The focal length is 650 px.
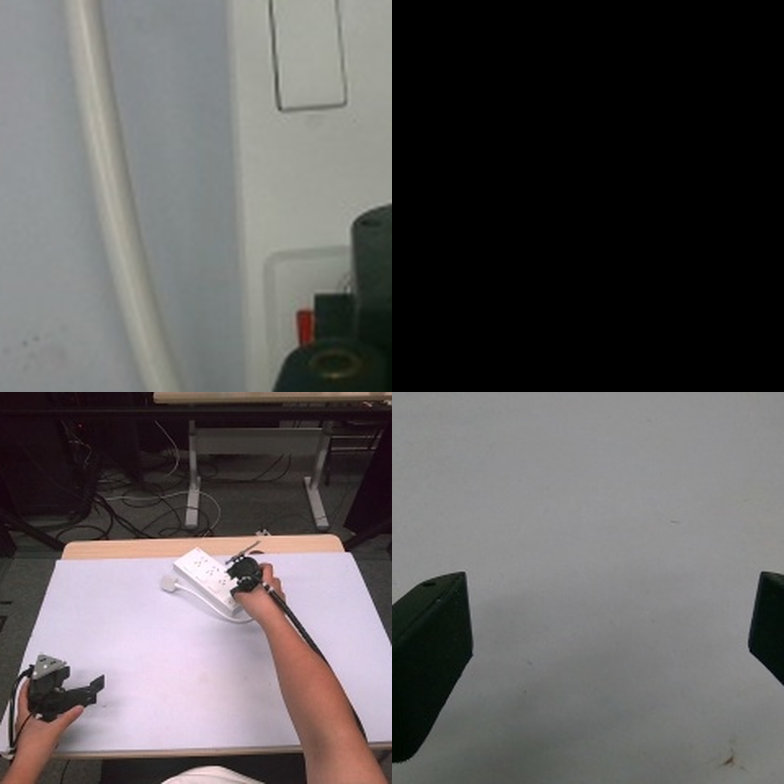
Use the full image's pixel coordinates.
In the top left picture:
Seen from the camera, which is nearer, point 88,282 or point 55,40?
point 88,282

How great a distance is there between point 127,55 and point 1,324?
6.9 centimetres

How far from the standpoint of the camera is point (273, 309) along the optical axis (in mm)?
108

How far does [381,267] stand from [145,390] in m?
0.08

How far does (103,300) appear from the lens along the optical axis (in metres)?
0.15

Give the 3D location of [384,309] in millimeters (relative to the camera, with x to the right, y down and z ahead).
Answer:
(22, 13, 73)

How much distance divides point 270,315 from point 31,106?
0.299 feet

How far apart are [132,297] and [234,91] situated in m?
0.04

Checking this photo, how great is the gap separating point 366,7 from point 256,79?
0.03m

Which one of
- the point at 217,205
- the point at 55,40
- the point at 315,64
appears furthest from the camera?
the point at 55,40

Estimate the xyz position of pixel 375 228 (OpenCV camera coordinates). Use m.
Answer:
(0.026, 0.005, 0.093)

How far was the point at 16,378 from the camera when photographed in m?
0.15

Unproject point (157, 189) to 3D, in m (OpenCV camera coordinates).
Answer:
(-0.008, -0.001, 0.155)

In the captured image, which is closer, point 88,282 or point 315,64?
point 315,64

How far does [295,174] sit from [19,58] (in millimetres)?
83

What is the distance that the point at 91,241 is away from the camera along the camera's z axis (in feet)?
0.51

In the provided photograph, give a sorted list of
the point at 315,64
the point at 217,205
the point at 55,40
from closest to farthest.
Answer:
the point at 315,64, the point at 217,205, the point at 55,40

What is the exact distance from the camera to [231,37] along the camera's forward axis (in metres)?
0.14

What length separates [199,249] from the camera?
14.9 cm

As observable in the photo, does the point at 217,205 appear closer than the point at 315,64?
No

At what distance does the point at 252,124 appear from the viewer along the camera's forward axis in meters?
0.13

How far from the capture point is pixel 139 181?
157mm

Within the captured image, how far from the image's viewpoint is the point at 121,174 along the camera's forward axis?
132mm
